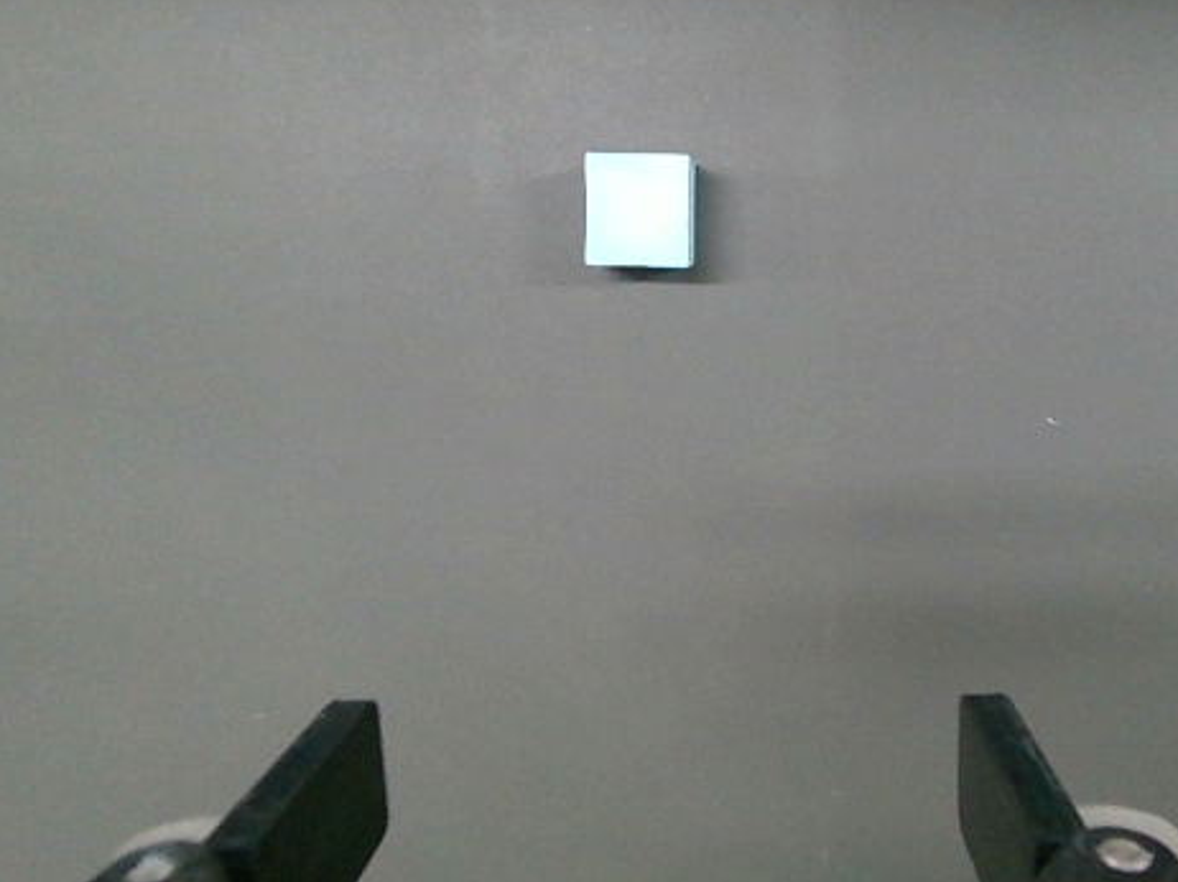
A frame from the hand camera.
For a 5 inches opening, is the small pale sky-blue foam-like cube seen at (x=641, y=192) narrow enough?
Yes.

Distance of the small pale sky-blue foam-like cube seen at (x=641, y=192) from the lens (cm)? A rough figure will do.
Approx. 54 centimeters.

